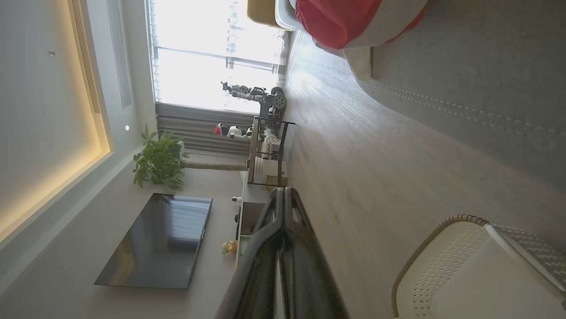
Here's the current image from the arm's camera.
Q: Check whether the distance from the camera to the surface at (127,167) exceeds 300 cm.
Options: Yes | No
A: Yes
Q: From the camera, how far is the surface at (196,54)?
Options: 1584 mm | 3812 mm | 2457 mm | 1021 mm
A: 3812 mm
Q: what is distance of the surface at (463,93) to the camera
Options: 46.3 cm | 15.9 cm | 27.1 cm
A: 15.9 cm
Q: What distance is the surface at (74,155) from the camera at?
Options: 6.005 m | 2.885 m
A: 2.885 m
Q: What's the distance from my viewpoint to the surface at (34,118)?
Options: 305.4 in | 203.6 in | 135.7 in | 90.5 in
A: 90.5 in
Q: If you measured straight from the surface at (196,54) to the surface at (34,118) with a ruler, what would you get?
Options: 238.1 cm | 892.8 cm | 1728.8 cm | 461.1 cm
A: 238.1 cm
